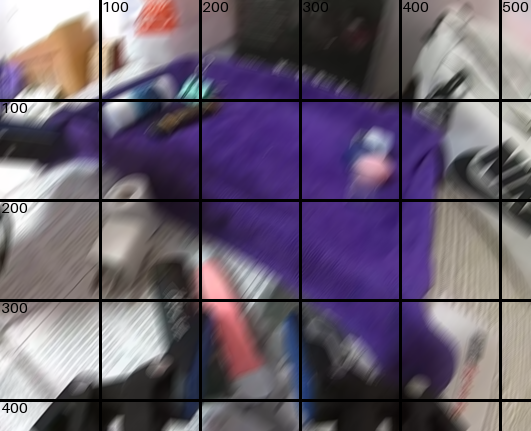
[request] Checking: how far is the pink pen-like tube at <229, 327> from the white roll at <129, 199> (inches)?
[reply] Straight-line distance, the pink pen-like tube at <229, 327> to the white roll at <129, 199>: 3.6 inches.
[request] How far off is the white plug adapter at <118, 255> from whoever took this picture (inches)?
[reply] The camera sees the white plug adapter at <118, 255> at a depth of 4.8 inches.
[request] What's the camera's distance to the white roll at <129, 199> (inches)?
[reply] The distance between the lens and the white roll at <129, 199> is 5.5 inches.
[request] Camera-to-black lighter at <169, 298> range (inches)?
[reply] Relative to the camera, the black lighter at <169, 298> sits at a depth of 4.9 inches.
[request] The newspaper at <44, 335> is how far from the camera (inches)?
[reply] In camera coordinates, the newspaper at <44, 335> has a depth of 4.0 inches.
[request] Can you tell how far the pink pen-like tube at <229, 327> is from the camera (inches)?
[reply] The estimated depth of the pink pen-like tube at <229, 327> from the camera is 4.6 inches.
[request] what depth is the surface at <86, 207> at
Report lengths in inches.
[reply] Relative to the camera, the surface at <86, 207> sits at a depth of 6.8 inches.
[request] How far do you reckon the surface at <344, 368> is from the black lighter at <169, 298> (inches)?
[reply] The distance separating the surface at <344, 368> and the black lighter at <169, 298> is roughly 3.6 inches.
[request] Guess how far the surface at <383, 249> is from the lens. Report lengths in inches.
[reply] The range from the camera to the surface at <383, 249> is 6.4 inches.
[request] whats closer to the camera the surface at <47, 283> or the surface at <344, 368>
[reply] From the camera's viewpoint, the closer of the surface at <47, 283> and the surface at <344, 368> is the surface at <344, 368>.
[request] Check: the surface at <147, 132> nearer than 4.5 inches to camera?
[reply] no
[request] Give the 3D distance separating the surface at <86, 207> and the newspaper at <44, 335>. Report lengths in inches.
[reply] Taking depth into account, the surface at <86, 207> and the newspaper at <44, 335> are 4.2 inches apart.
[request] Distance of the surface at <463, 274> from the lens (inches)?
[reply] The surface at <463, 274> has a depth from the camera of 6.5 inches.
